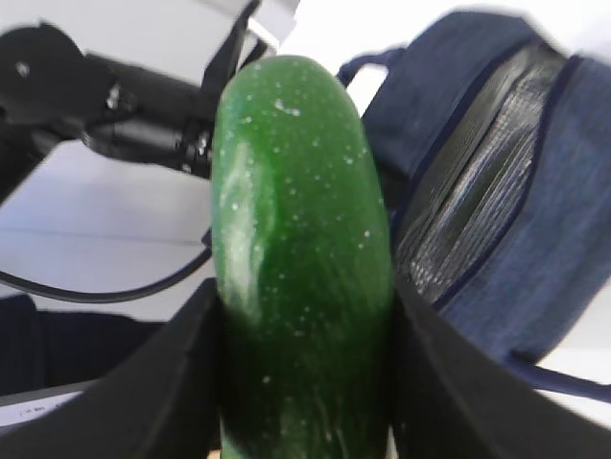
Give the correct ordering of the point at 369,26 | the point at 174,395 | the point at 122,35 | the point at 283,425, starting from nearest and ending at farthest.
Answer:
1. the point at 174,395
2. the point at 283,425
3. the point at 369,26
4. the point at 122,35

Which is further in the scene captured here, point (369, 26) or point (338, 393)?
point (369, 26)

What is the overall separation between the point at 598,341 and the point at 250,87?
350 millimetres

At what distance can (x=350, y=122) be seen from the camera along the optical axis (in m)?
0.10

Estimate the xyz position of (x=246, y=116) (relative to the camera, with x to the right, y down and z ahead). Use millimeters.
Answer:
(-12, -24, 99)

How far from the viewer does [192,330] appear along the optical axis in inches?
3.56

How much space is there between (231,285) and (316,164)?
3.1cm

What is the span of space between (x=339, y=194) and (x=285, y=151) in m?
0.01

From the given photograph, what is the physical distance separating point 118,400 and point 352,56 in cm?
55.3

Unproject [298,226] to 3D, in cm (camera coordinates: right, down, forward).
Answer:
(-0.1, -0.1, 9.3)

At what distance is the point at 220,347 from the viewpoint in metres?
0.10

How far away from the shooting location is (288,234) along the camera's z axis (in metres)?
0.09

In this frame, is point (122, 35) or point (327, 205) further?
point (122, 35)

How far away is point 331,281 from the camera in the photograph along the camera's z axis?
93 mm

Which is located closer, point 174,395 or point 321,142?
point 174,395

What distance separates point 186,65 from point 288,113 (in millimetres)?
990

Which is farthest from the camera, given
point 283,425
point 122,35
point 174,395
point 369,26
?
point 122,35

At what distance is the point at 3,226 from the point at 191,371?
121.2 centimetres

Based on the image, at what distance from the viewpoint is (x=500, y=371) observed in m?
0.08

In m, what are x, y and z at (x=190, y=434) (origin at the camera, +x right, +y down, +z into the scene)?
(-0.019, 0.033, 0.079)

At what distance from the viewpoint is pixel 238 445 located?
9.9 centimetres

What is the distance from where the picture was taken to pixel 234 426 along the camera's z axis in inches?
3.92

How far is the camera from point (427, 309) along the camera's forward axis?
10.0cm
